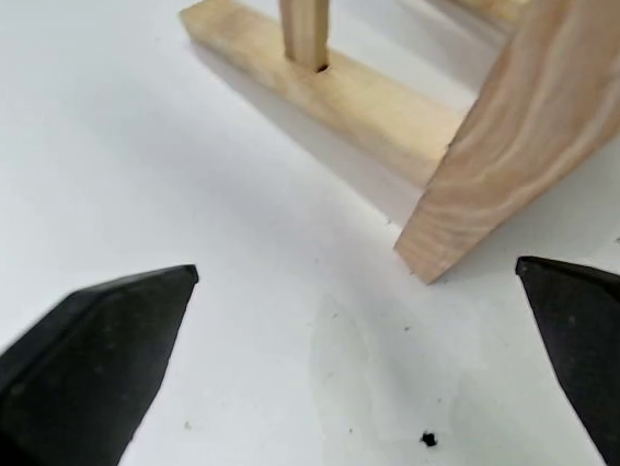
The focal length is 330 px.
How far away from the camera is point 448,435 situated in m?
0.133

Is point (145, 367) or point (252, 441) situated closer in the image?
point (145, 367)

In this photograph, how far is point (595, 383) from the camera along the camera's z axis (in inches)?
2.37

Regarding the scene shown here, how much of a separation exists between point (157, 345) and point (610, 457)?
9.9 centimetres

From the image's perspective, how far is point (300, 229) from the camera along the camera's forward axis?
18.5cm

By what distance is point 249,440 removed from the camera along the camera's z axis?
139 millimetres

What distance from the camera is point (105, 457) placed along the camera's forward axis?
0.064m

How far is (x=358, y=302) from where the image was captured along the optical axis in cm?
16.5

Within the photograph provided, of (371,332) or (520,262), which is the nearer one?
(520,262)

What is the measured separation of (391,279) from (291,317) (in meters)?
0.055

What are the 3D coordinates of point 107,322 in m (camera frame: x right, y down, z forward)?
(-0.039, 0.017, 0.066)

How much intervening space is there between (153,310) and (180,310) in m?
0.012

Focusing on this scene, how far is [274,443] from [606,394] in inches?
4.78

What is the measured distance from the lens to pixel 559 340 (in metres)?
0.073

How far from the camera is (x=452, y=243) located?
137 mm

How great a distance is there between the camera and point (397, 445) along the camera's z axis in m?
0.133

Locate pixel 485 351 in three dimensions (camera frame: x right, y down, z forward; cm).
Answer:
(8.3, 5.6, 14.8)

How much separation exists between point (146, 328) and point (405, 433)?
0.117 meters

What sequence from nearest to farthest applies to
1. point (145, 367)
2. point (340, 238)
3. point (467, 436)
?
point (145, 367) → point (467, 436) → point (340, 238)

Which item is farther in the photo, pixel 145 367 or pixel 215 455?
pixel 215 455

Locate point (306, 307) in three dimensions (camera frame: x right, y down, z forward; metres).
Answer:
(-0.002, 0.038, 0.165)

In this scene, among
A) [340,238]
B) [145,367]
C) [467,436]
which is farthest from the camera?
[340,238]

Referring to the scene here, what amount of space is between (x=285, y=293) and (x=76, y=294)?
0.355 feet
